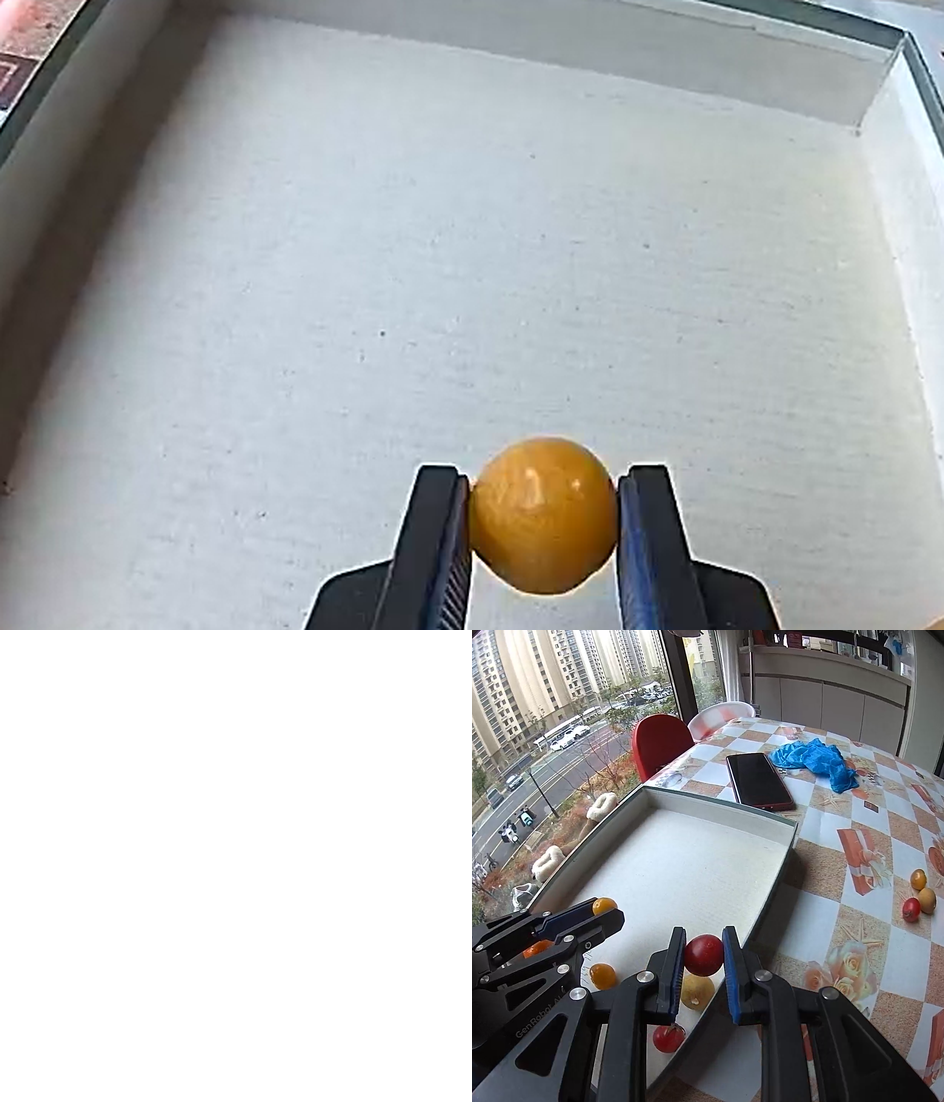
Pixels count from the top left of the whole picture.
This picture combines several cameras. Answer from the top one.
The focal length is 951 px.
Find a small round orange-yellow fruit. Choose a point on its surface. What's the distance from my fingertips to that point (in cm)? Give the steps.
Where the fingertips would meet: at (544, 499), depth ≈ 13.1 cm
Small round orange-yellow fruit: at (544, 516), depth ≈ 11.3 cm
Forward = object depth - fingertip depth = 11.3 - 13.1 = -1.8 cm
Right of the fingertips ≈ 0.0 cm
Down from the fingertips ≈ -0.3 cm
Total distance = √(forward² + right² + down²) = √((-1.8)² + 0.0² + (-0.3)²) = 1.8 cm
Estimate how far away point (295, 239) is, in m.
0.203
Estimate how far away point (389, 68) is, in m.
0.248
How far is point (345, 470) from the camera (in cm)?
16.9
